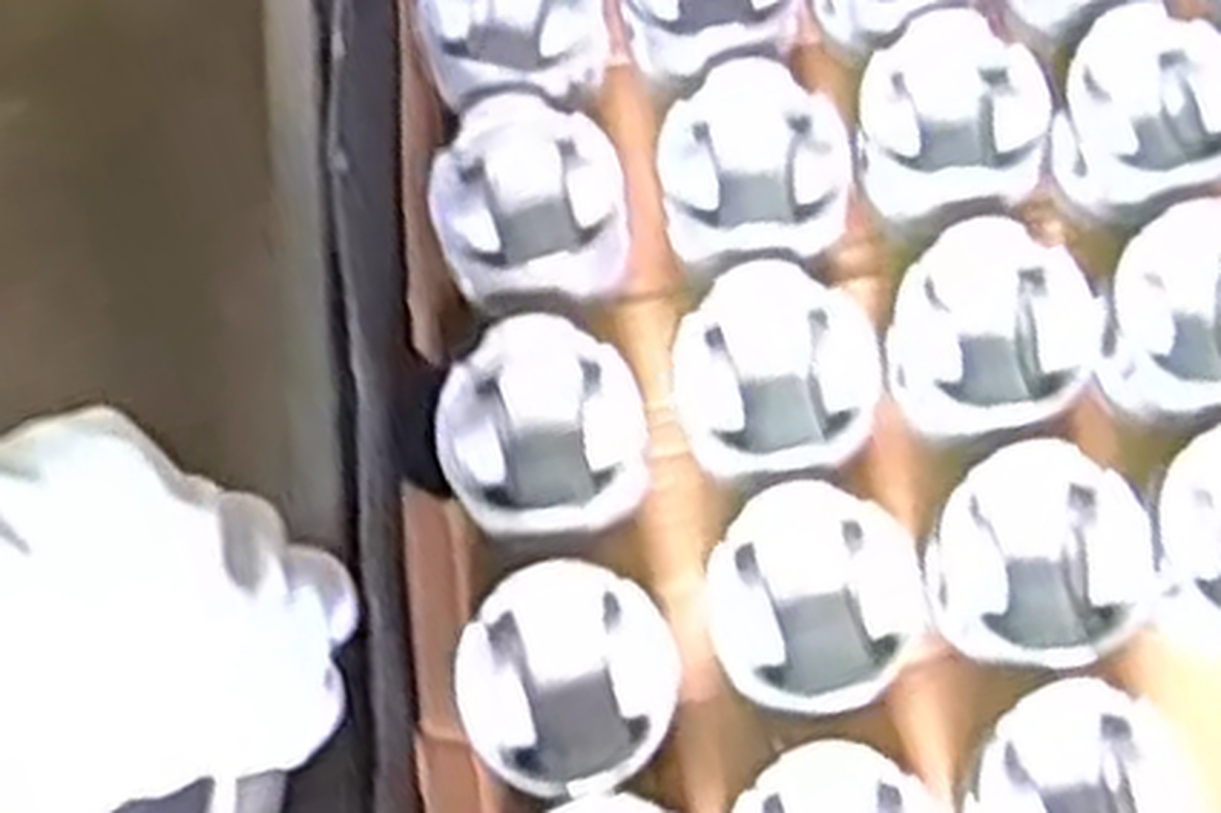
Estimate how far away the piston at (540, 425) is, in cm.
80.4
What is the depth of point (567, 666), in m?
0.736
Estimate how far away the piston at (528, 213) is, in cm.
84.9
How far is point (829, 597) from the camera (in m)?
0.750
